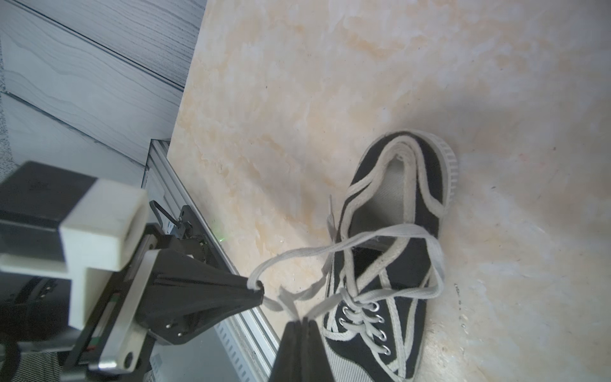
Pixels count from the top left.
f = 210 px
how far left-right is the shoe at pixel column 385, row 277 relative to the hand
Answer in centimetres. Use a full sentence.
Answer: For the fingers to line up with the shoe at pixel column 385, row 277, the hand should shift 5.6 cm right.
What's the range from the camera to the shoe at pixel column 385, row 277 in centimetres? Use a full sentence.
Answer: In this image, the depth of the shoe at pixel column 385, row 277 is roughly 14.4 cm.
